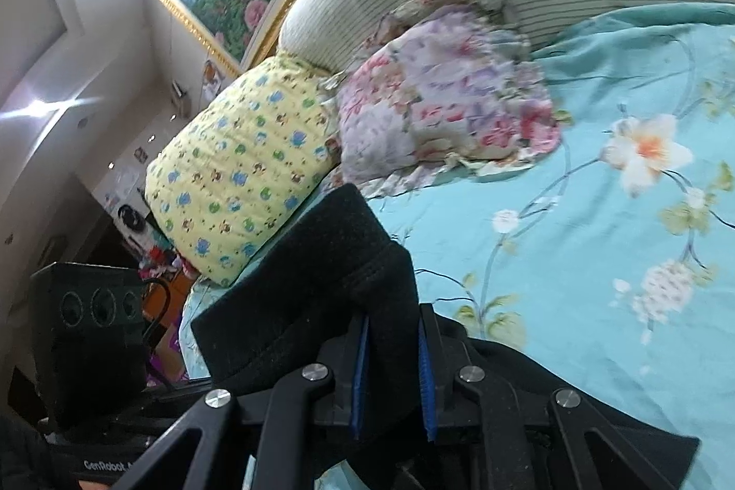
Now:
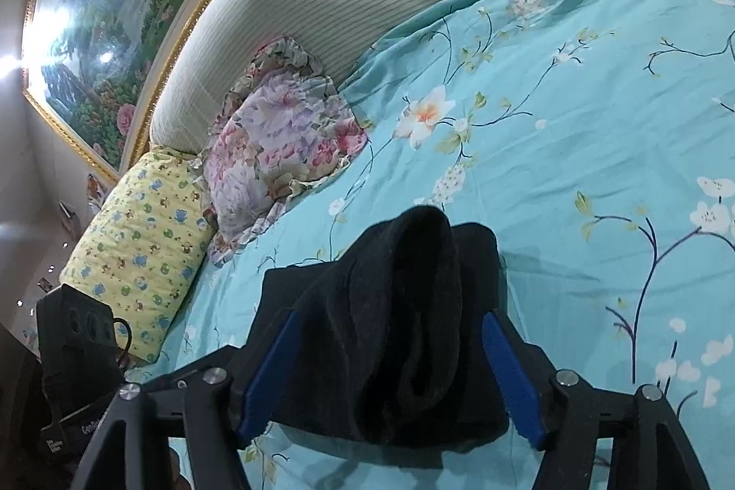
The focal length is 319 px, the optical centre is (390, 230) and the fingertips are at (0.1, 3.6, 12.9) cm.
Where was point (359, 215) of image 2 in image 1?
[537, 256]
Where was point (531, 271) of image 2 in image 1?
out of view
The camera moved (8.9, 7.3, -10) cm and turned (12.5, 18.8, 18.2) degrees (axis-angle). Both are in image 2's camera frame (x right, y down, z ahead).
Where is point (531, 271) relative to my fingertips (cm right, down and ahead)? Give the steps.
In image 1: out of view, so can't triangulate
Estimated depth ~ 18.7 cm
Right of the camera ~ 8.9 cm
Down from the camera ~ 2.6 cm
Offset = (right, down, depth) - fingertips = (8.9, 2.6, 18.7) - (0.1, 3.6, 12.9) = (8.8, -1.0, 5.8) cm
If I closed now, would that point be between the fingertips? no
